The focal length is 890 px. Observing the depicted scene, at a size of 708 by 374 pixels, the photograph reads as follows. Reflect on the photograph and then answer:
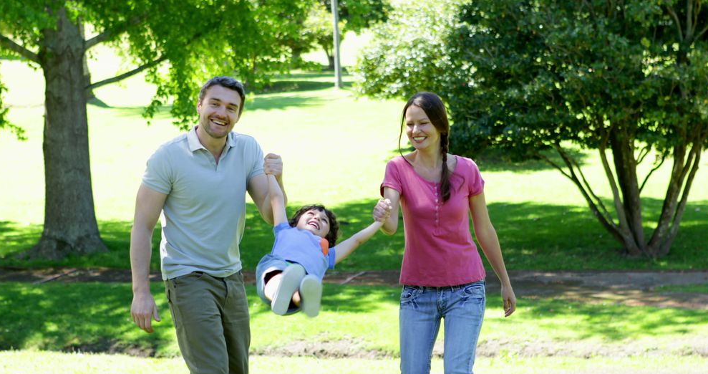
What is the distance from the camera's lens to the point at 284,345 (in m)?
9.44

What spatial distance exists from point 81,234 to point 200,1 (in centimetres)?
450

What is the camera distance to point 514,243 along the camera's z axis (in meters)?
17.4

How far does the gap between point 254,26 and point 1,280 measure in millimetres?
5902

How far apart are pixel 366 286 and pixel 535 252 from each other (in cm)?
485

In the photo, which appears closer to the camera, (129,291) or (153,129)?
(129,291)

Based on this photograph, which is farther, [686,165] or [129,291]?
[686,165]

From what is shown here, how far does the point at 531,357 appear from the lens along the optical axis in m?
8.81

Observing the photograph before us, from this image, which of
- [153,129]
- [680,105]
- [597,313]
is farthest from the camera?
[153,129]

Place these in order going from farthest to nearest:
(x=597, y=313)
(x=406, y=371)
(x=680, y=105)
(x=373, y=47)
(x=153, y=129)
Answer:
1. (x=153, y=129)
2. (x=373, y=47)
3. (x=680, y=105)
4. (x=597, y=313)
5. (x=406, y=371)

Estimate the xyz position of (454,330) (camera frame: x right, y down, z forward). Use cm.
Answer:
(51, 73, 456)

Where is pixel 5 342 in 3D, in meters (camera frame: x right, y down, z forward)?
(-3.93, 1.75, 10.02)

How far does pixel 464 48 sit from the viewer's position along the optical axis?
1490cm

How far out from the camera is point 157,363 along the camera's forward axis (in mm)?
8570

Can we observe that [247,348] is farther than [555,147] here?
No

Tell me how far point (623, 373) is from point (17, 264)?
1114 cm

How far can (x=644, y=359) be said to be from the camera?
8.43 m

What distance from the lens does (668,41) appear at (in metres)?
14.2

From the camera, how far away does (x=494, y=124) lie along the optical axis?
582 inches

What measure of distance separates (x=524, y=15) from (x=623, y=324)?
6.46 metres

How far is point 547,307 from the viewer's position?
35.4 feet

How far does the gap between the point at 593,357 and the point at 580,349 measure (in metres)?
0.25

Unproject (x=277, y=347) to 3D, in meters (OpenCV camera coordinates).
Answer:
(-0.81, 1.70, 9.41)
